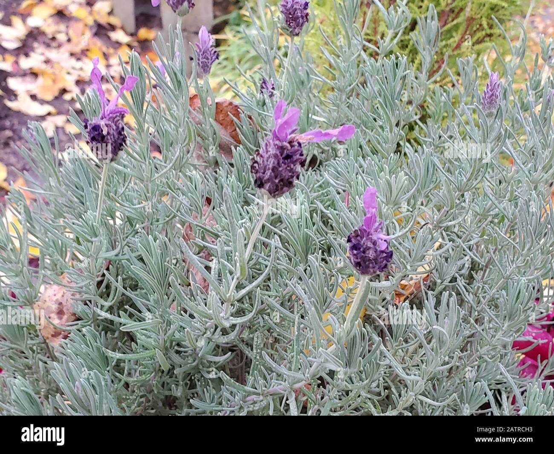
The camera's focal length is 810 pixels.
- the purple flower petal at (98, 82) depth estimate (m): 0.36
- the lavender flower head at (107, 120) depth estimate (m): 0.36
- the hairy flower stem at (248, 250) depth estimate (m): 0.32
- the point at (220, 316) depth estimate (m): 0.35
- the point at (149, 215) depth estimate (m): 0.40
